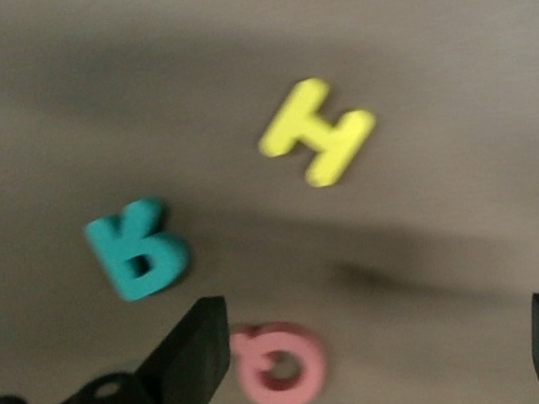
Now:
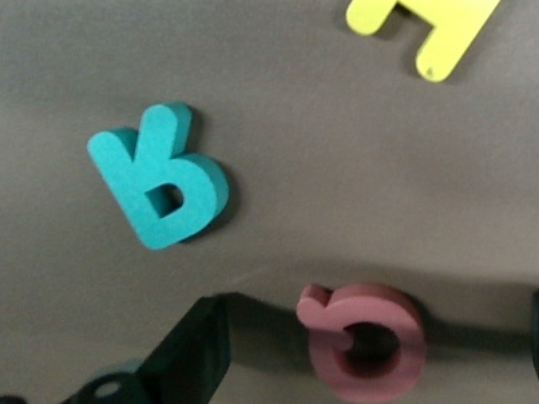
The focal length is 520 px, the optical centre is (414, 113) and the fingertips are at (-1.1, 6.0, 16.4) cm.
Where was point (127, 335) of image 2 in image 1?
[109, 363]
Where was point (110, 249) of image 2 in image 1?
[98, 300]
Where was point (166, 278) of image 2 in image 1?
[139, 321]
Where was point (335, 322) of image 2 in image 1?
[259, 350]
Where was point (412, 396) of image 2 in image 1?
out of view
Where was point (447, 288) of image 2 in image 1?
[341, 326]
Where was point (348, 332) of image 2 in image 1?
[268, 358]
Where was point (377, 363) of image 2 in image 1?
[289, 380]
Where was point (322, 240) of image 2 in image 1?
[251, 292]
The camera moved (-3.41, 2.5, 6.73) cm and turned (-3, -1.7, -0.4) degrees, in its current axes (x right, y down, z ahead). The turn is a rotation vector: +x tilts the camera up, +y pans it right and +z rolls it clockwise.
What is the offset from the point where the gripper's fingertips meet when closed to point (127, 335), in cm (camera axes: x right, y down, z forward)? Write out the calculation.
In image 1: (109, 363)
Lens distortion: small, but the shift is too small to rely on once the turn is undone
Estimated depth ≈ 15.1 cm
Right of the camera ≈ -8.5 cm
Down from the camera ≈ 6.5 cm
Offset = (right, down, depth) - fingertips = (-8.5, 6.5, 15.1) - (-1.1, 6.0, 16.4) = (-7.4, 0.5, -1.3) cm
Would the fingertips close on that exact spot? no
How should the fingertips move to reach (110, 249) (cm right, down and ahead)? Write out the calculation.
In image 1: (98, 300)
Lens distortion: small, but the shift is too small to rely on once the turn is undone
Estimated depth ≈ 14.6 cm
Right of the camera ≈ -8.7 cm
Down from the camera ≈ 3.9 cm
Offset = (right, down, depth) - fingertips = (-8.7, 3.9, 14.6) - (-1.1, 6.0, 16.4) = (-7.6, -2.1, -1.8) cm
Would the fingertips close on that exact spot? no
